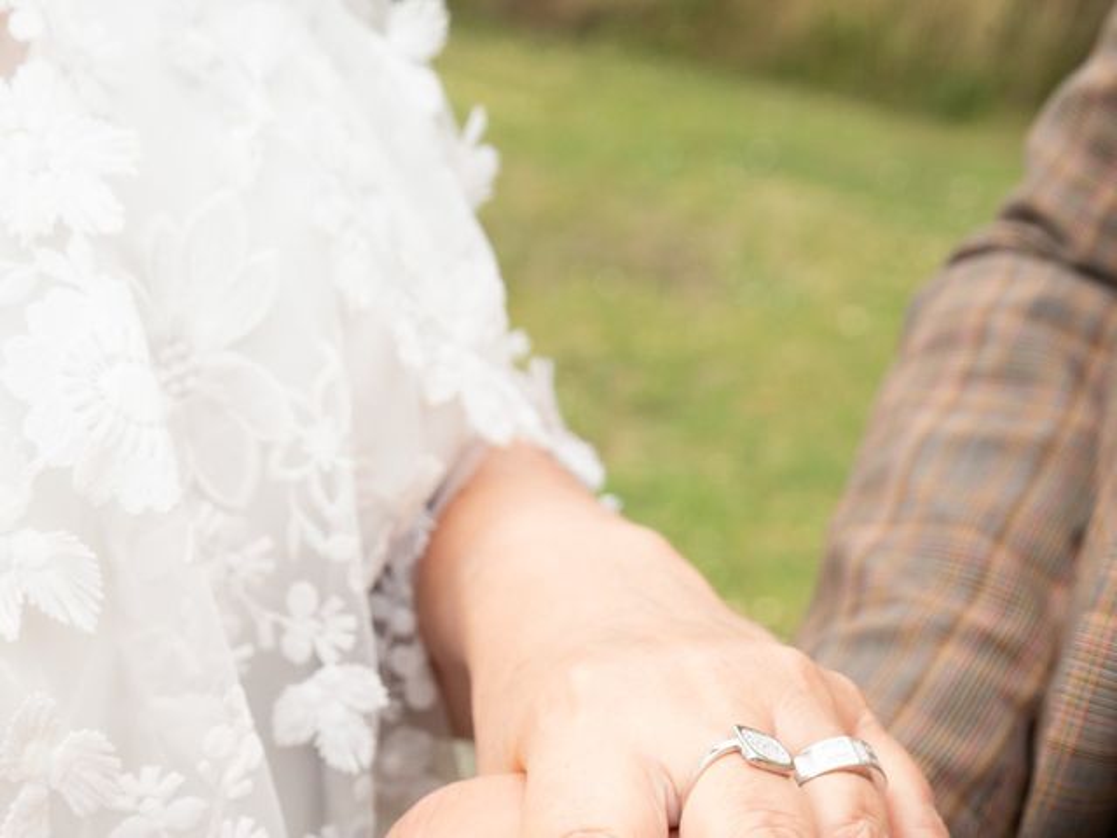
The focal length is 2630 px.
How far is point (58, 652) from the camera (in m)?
0.660
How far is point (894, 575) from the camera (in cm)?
89.9
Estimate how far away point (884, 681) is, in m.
0.873
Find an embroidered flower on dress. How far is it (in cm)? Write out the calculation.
Pixel: (206, 343)
Opposite edges: (199, 210), (234, 503)
Apparent size = sqrt((234 - 199)^2 + (503 - 210)^2) = 295 px
Physical size: about 8.0 cm
Depth = focal length * physical size / apparent size = 2630 * 8.0 / 295 = 71.3 cm
